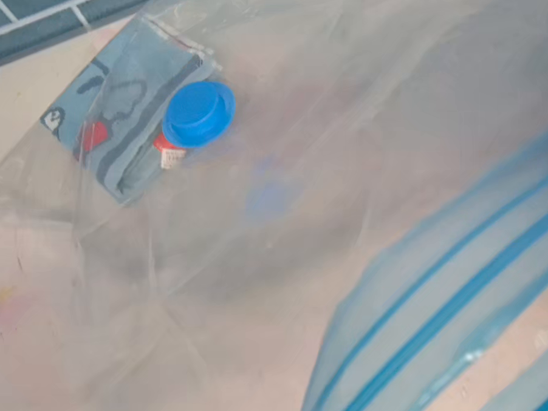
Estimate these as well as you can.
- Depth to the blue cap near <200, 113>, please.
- 34.1 cm
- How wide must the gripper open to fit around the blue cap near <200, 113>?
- 5.8 cm
